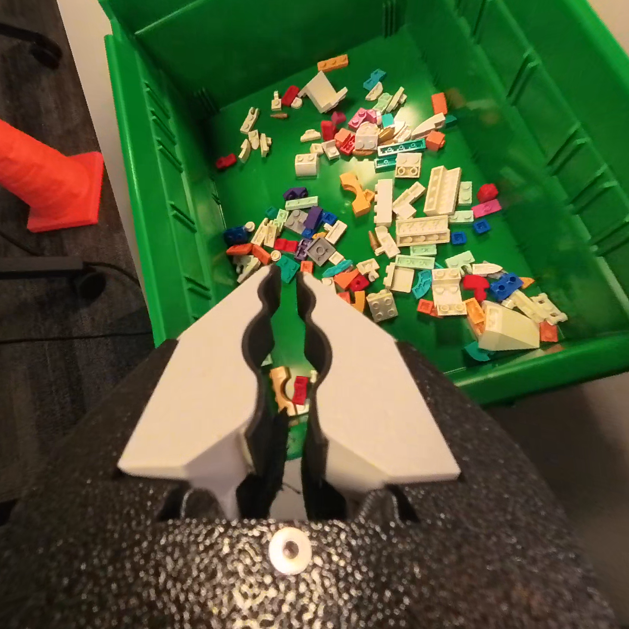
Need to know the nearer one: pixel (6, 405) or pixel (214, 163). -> Pixel (214, 163) is closer to the camera.
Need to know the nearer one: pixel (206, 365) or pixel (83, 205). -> Pixel (206, 365) is closer to the camera.
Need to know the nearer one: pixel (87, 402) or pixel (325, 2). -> Pixel (325, 2) is closer to the camera.
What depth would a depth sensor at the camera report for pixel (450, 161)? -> Maybe 248 mm.
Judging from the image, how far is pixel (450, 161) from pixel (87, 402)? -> ~1240 mm
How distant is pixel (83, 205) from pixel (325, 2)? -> Approximately 1300 mm.
